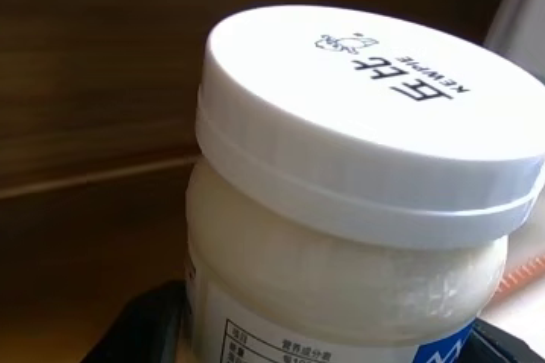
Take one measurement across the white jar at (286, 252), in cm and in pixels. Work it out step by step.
Actual size ≈ 4.4 cm
Endpoints: (187, 212), (471, 328)
Size in the image = √((471 − 187)² + (328 − 212)²) = 307 px
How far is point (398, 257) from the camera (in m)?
0.07
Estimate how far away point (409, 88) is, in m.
0.08
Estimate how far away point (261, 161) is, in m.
0.07
